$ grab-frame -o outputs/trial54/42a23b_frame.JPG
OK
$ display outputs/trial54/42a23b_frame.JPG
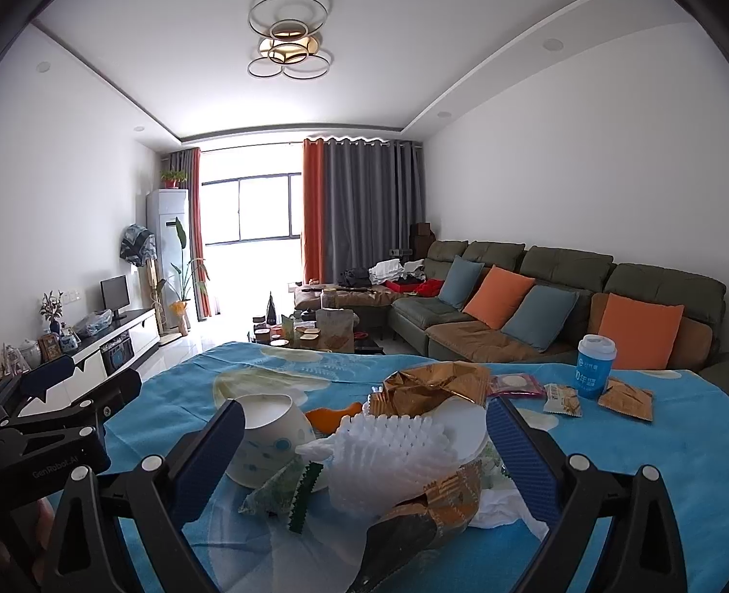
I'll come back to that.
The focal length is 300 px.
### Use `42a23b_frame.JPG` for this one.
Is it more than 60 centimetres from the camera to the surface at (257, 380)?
Nope.

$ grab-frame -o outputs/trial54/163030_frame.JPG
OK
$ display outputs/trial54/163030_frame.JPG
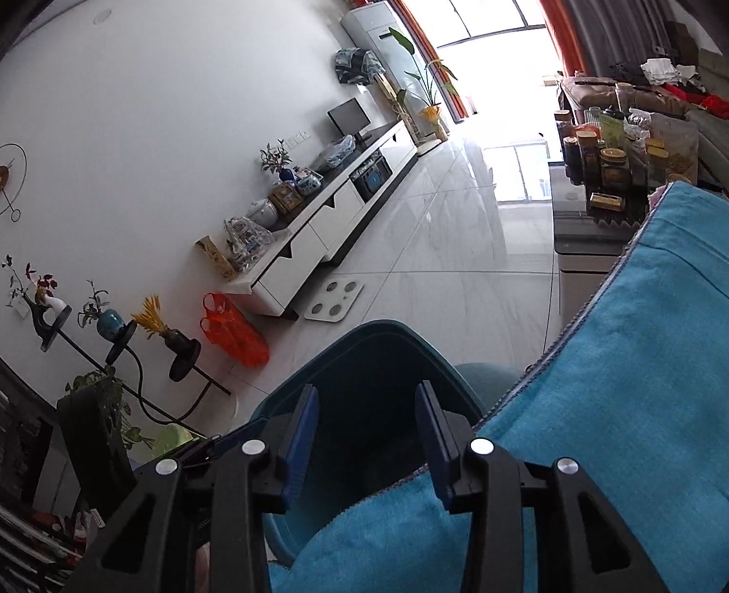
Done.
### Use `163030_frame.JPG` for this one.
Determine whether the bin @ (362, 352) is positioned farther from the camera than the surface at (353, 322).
Nope.

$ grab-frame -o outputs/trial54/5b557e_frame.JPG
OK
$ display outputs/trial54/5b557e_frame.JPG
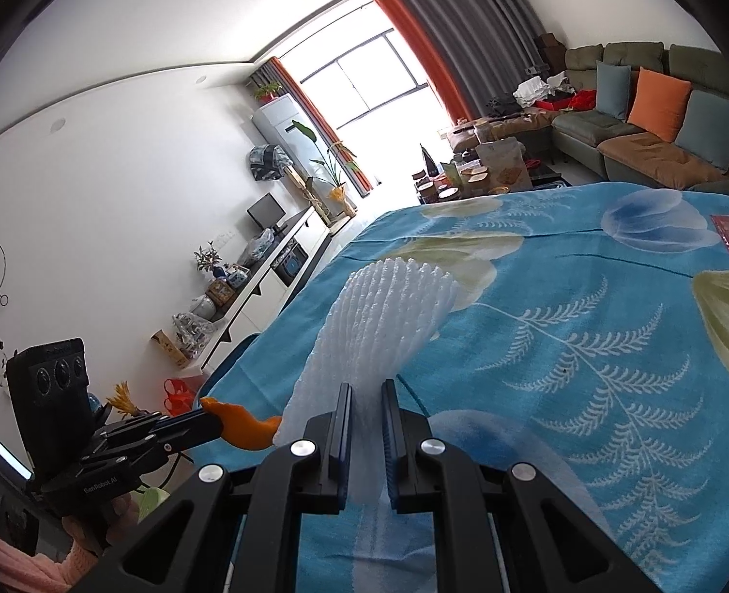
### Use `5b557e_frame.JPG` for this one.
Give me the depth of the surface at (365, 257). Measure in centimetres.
38 centimetres.

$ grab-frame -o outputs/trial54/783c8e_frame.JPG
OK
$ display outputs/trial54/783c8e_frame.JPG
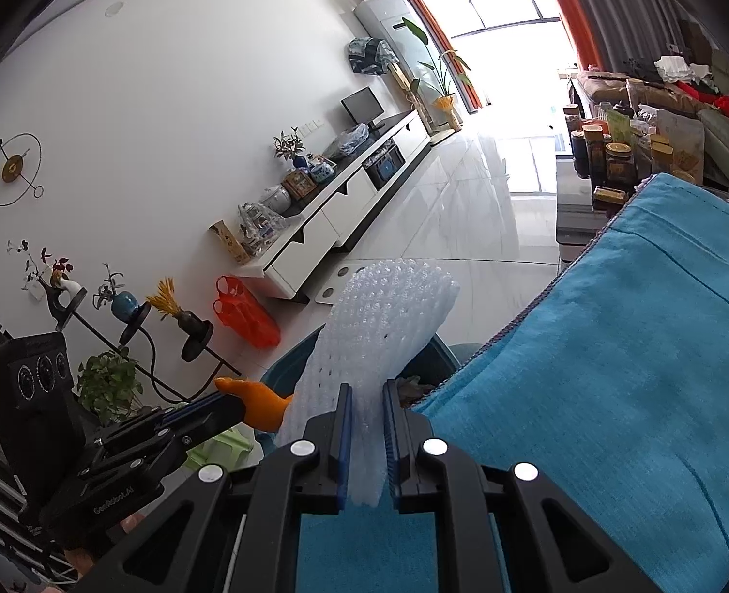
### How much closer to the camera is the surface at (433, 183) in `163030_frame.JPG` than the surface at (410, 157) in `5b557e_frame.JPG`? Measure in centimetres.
157 centimetres.

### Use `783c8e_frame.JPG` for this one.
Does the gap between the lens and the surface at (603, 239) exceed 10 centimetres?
Yep.

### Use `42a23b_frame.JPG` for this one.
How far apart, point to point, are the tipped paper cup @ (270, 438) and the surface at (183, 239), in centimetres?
347 centimetres.

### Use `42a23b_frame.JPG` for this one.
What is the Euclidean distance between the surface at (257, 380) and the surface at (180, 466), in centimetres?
35 centimetres.

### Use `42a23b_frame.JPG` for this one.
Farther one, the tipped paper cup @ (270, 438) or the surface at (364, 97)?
The surface at (364, 97).

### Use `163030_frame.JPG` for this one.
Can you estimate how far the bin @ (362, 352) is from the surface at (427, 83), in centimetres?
316 centimetres.

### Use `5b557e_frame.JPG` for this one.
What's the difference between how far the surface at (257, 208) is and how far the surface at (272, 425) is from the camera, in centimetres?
244 centimetres.

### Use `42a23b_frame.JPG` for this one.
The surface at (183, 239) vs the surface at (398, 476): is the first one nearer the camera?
Nope.

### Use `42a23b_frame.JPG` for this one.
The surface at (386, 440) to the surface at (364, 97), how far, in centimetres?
318 centimetres.

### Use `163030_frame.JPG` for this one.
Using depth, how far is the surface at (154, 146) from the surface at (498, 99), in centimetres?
343 centimetres.

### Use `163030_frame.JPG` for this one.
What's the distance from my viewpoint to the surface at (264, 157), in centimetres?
173 centimetres.

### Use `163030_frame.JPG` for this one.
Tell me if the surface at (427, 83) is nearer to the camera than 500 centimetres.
Yep.

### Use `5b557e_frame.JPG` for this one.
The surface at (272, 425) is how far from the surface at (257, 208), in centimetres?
278 centimetres.

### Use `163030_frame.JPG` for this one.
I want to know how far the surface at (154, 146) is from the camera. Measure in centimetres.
120 centimetres.

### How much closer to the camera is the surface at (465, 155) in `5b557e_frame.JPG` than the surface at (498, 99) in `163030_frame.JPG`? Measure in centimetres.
130 centimetres.

